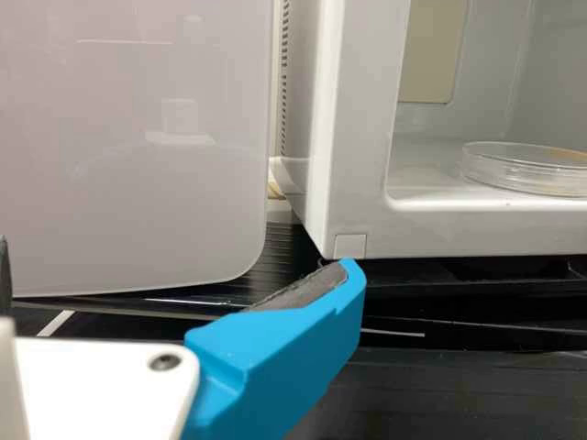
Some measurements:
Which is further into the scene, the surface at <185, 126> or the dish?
Of the surface at <185, 126> and the dish, the more distant from the viewpoint is the dish.

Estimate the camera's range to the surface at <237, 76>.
The surface at <237, 76> has a depth from the camera of 22.1 cm.

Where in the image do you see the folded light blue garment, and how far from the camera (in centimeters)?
The camera can't see the folded light blue garment from here.

